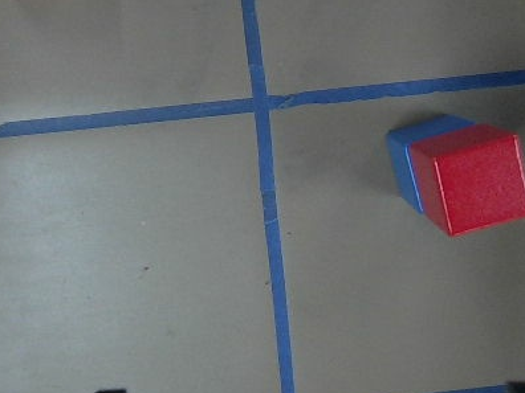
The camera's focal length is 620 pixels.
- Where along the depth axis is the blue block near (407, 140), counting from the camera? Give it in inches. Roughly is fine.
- 15 inches
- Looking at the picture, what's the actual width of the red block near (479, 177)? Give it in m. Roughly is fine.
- 0.06 metres
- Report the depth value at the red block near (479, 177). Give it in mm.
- 340 millimetres
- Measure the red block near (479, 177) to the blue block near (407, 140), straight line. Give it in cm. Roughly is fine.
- 6 centimetres
